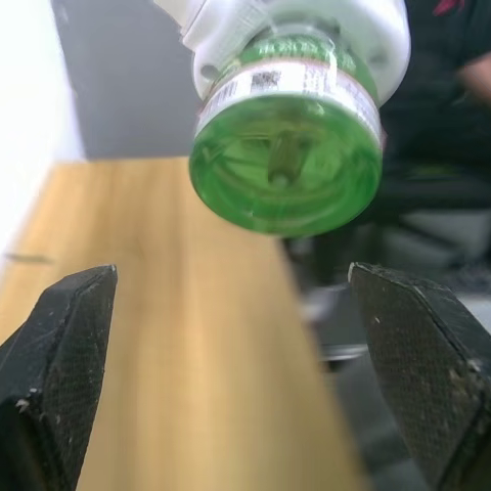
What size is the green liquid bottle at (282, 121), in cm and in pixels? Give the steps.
Physical size ≈ 5.2 cm
Edge pixels: (274, 35), (293, 235)
Size in the image = sqrt((293 - 274)^2 + (235 - 35)^2) = 201 px
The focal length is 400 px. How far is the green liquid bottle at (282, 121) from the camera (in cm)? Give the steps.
Depth = focal length * physical size / size in the image = 400 * 5.2 / 201 = 10.3 cm
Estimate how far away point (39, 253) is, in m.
0.450
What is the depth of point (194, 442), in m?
0.268
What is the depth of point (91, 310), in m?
0.079
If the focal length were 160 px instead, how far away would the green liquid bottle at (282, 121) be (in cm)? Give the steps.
Depth = focal length * physical size / size in the image = 160 * 5.2 / 201 = 4.1 cm
